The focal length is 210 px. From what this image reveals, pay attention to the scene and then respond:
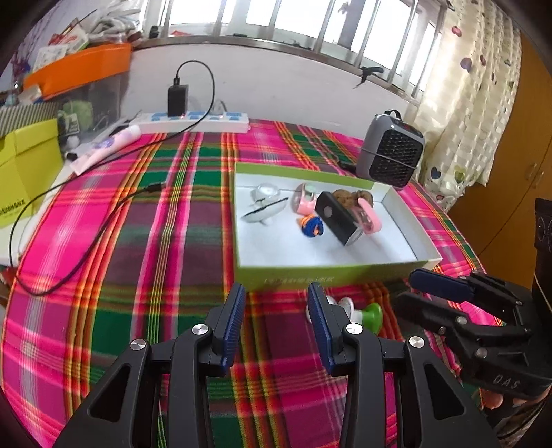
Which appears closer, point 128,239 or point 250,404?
point 250,404

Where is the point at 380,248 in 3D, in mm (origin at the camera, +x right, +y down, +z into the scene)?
(129, 17, 239)

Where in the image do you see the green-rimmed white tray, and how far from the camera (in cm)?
[397,207], 28.3 cm

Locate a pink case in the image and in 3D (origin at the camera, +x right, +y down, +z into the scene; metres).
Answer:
(369, 215), at (0.115, -0.022, 0.242)

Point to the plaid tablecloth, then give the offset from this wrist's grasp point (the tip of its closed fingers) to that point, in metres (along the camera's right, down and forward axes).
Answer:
[138, 241], offset (-0.133, -0.027, 0.044)

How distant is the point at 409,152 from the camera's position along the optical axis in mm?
295

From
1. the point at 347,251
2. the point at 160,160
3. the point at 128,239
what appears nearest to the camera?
the point at 128,239

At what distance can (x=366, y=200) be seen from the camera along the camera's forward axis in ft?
0.87

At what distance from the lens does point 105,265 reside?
0.15 m

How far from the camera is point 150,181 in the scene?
236mm

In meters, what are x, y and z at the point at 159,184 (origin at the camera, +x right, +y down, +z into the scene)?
(-0.139, -0.060, 0.223)

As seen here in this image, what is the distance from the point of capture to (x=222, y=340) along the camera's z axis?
2.87 inches

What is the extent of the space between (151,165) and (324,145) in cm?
35.8

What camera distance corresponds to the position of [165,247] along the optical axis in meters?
0.18

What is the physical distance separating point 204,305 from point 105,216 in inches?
6.25

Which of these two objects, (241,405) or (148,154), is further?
(148,154)

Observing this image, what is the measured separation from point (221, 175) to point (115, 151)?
0.21 metres

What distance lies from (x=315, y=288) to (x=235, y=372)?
0.08 m

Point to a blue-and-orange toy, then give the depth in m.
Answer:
(311, 226), 0.217 m

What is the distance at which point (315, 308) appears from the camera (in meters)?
0.10

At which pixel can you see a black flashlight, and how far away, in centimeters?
(336, 219), 22.8 centimeters

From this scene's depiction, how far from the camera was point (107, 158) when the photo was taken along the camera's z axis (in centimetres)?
25.3

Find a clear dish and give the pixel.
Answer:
(267, 192)
